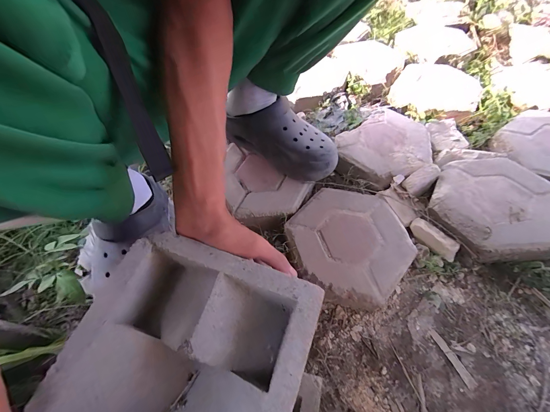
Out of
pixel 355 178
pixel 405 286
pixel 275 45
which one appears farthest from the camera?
pixel 355 178

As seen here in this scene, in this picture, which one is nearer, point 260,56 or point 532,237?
point 260,56

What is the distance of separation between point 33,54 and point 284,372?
0.266m

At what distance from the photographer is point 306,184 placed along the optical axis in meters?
0.530

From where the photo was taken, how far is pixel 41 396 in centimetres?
22.0

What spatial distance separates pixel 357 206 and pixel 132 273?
373 millimetres

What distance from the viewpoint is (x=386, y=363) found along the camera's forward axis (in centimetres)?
41.1

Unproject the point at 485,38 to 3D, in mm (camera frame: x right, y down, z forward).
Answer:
(643, -514, 835)

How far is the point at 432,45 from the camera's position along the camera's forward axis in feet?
2.974

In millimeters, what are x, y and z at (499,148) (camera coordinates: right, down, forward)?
(471, -120, 572)

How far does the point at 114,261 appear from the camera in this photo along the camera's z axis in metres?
0.374

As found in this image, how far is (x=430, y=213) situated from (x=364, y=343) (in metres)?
0.267

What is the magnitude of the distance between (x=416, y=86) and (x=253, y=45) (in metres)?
0.576

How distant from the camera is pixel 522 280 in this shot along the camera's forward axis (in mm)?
450

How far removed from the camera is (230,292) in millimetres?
271

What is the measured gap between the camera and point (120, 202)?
12.77 inches

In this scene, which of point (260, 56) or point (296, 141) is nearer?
point (260, 56)

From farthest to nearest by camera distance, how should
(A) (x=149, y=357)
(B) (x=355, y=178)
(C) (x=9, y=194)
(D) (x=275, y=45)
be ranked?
(B) (x=355, y=178), (D) (x=275, y=45), (A) (x=149, y=357), (C) (x=9, y=194)

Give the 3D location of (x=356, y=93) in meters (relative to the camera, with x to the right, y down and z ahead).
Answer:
(0.208, -0.290, 0.701)

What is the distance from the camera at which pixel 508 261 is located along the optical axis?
459mm

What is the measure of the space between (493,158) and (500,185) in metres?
0.087

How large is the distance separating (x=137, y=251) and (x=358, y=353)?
1.159ft

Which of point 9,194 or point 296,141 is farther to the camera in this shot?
point 296,141
